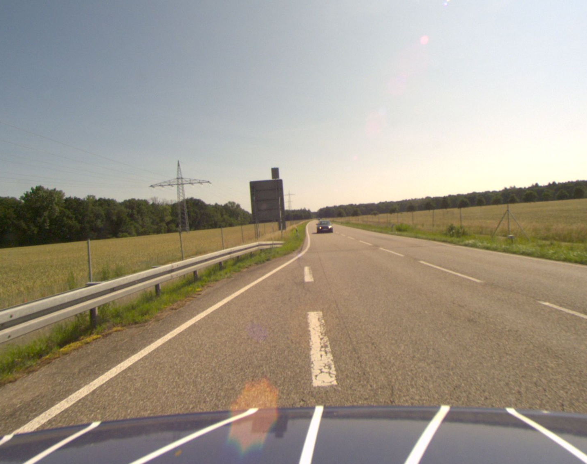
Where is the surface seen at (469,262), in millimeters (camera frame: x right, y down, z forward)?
(6786, 1160, 13790)

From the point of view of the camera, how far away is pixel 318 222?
4253 centimetres

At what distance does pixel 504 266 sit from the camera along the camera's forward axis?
41.1ft

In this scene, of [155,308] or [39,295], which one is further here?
[39,295]

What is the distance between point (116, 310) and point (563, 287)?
31.1 feet

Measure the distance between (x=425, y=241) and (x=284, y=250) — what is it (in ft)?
31.9

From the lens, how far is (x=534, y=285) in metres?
9.05

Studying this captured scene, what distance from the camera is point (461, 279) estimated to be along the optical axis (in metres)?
10.4

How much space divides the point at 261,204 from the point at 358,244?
853cm

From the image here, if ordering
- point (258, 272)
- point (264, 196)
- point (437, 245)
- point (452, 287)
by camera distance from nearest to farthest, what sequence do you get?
point (452, 287) → point (258, 272) → point (437, 245) → point (264, 196)

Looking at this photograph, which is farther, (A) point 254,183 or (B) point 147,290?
(A) point 254,183

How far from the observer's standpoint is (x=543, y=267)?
11681mm

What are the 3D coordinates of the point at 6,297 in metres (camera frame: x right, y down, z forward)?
(-9.54, 2.18, 13.33)

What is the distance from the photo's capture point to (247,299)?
814cm

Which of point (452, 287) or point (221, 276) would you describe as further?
point (221, 276)

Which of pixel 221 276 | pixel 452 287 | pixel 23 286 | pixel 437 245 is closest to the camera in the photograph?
pixel 452 287

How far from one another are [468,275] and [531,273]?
1.91 meters

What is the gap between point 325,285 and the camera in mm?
10558

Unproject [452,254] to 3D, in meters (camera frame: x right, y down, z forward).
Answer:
(7.38, 1.05, 16.68)

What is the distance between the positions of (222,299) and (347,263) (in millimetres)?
8124

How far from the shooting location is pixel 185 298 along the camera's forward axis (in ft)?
26.9

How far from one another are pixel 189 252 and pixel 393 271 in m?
21.9

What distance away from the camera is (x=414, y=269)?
41.9ft
